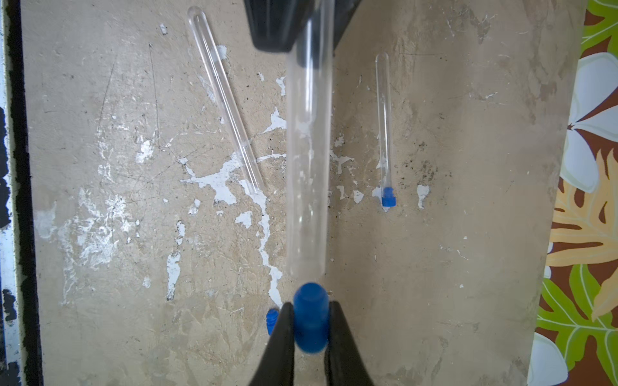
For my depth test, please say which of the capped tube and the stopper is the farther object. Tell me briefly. Farther: the capped tube
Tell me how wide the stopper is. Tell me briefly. Looks like 13 mm.
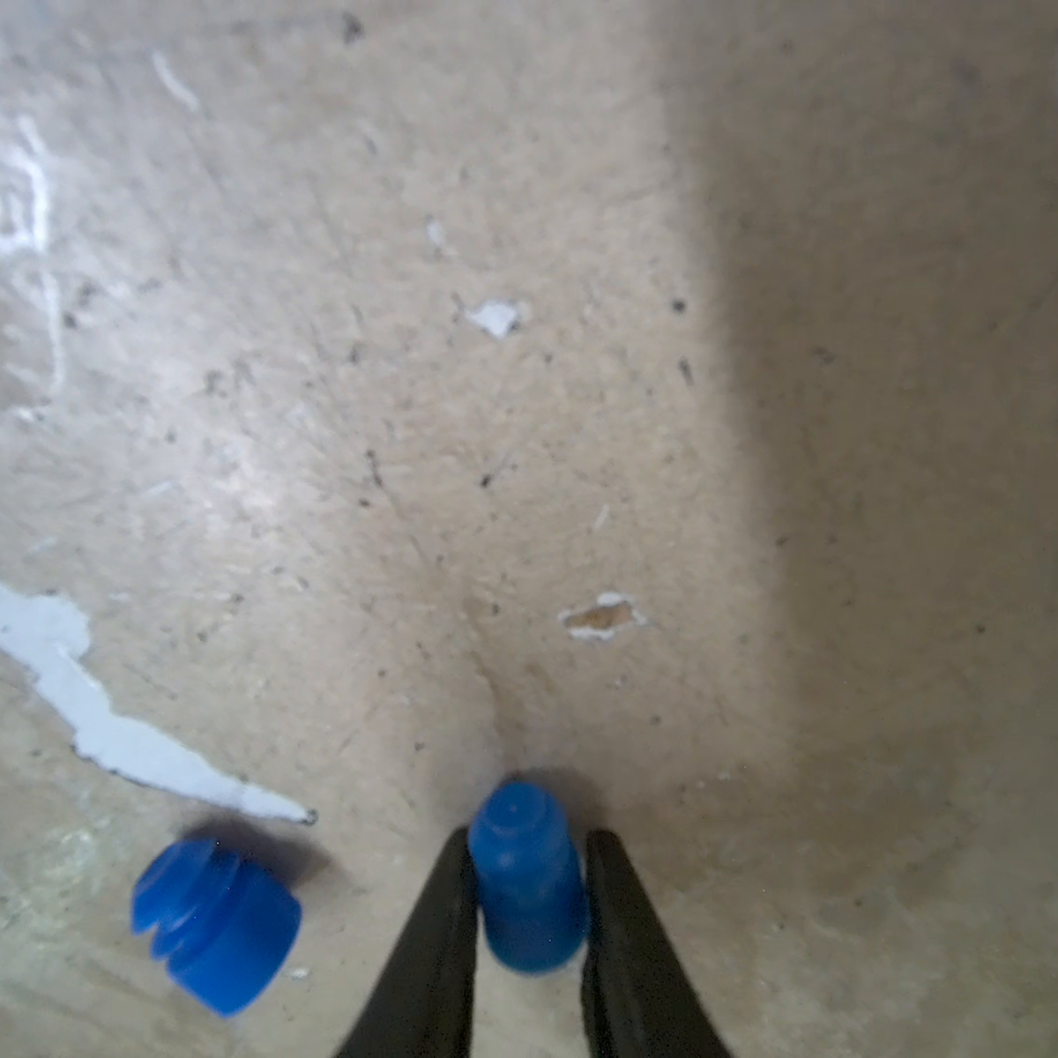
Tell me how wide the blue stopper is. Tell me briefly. Looks like 15 mm.
